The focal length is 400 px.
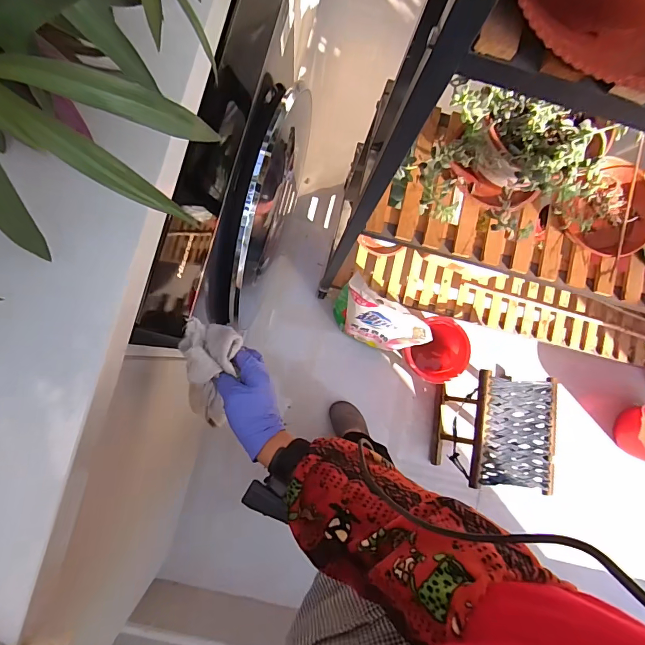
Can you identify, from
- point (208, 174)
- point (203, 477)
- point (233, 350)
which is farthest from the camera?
point (203, 477)

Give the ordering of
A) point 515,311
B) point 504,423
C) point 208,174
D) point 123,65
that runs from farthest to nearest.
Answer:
point 515,311 → point 504,423 → point 208,174 → point 123,65

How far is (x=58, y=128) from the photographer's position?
246 millimetres

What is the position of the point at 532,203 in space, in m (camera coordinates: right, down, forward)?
(0.362, -0.204, 0.688)

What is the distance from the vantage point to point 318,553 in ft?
1.396

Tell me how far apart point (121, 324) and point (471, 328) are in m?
1.055

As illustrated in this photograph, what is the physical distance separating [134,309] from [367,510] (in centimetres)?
30.2

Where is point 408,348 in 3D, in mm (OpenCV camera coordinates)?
(245, 73, 1144)

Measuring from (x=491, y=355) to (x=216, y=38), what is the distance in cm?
122.8

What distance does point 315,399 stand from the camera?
1.397m

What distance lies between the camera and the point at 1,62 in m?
0.228

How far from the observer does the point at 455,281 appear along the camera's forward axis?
1.195 meters

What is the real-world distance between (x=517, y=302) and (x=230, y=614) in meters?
1.314

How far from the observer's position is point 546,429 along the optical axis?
1037 millimetres

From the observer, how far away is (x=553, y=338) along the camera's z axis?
47.81 inches

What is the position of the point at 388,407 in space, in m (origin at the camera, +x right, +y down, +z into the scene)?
(0.216, 0.279, 1.310)

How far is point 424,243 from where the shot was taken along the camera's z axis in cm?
68.2

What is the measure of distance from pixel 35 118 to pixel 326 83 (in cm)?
135.7

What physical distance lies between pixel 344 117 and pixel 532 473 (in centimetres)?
120.0

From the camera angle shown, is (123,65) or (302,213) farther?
(302,213)

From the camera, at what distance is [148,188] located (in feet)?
0.890

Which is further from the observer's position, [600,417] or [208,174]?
[600,417]
